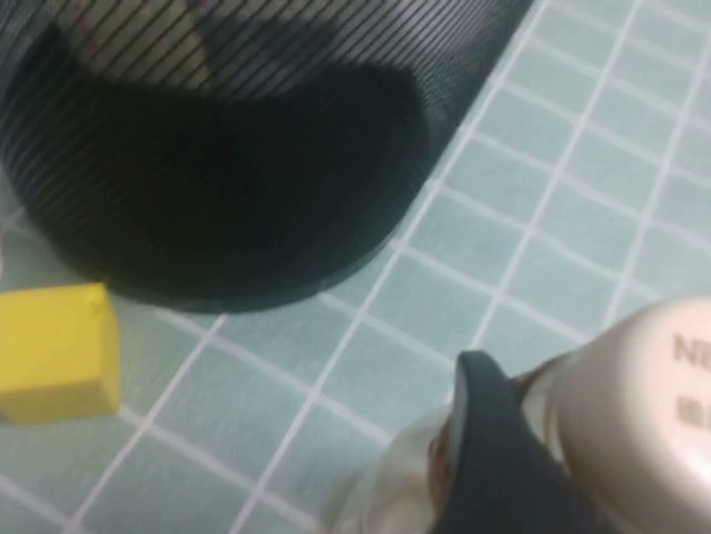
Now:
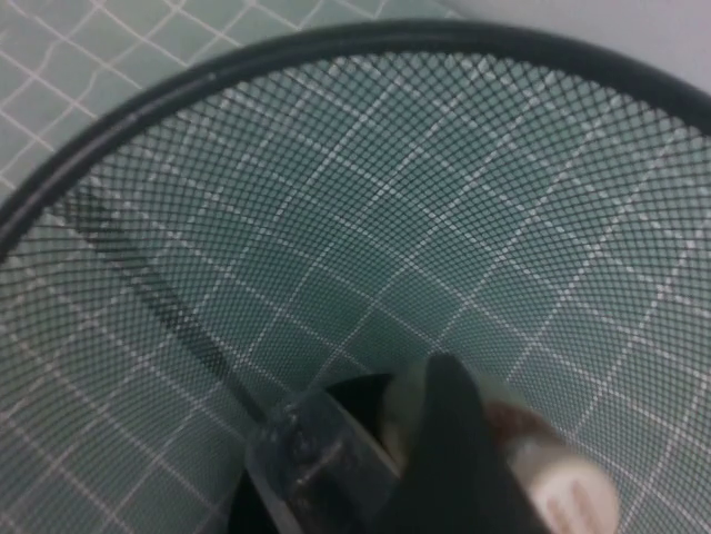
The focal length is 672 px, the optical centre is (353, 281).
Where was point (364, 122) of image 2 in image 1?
out of view
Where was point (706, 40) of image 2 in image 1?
out of view
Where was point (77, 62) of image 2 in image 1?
out of view
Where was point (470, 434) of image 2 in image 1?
on the gripper
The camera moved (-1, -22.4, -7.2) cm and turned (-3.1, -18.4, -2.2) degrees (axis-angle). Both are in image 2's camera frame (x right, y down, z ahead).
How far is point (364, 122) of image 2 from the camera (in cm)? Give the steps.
Same point in image 1: out of view, so can't triangulate
Estimated depth ≈ 51.7 cm
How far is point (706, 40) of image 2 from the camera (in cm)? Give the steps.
Same point in image 1: out of view, so can't triangulate
Estimated depth ≈ 42.8 cm
